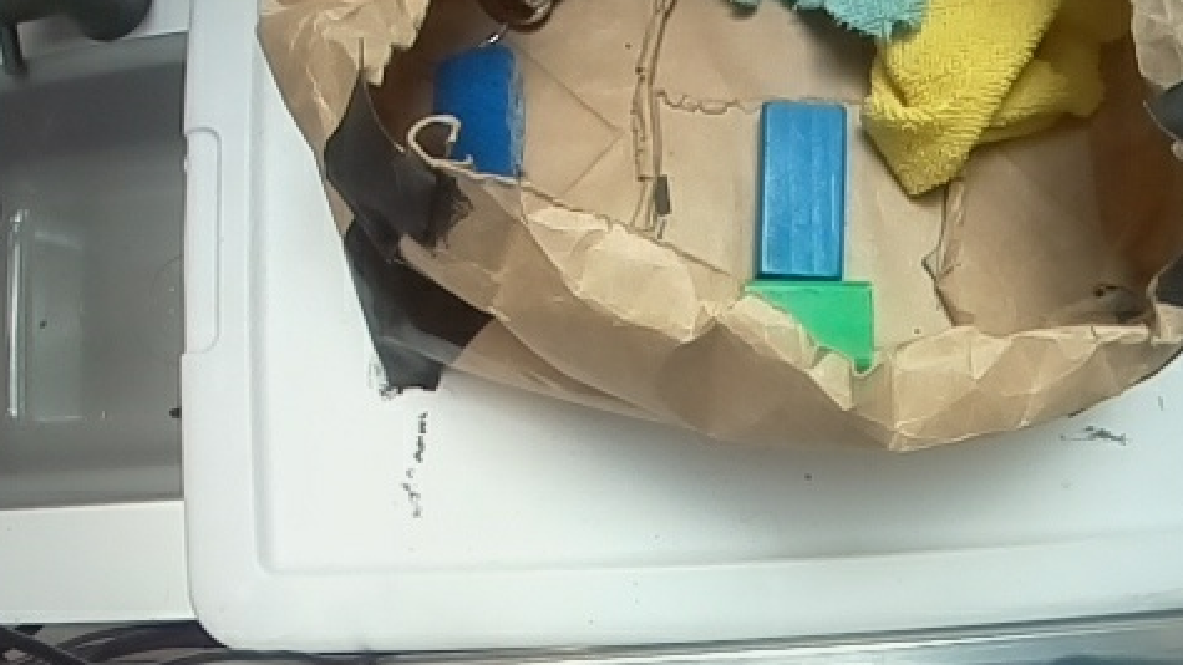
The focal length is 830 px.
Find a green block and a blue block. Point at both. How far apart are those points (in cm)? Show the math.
Green block: at (830, 307), depth ≈ 27.0 cm
Blue block: at (803, 133), depth ≈ 27.4 cm
Gap in the image plane ≈ 6.0 cm
Depth gap = 27.4 − 27.0 = 0.4 cm
Straight-line distance = √(gap in the image plane² + depth gap²) = √(6.0² + 0.4²) = 6.0 cm
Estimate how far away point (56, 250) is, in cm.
30.0
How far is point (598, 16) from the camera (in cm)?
28.8
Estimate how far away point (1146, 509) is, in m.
0.272
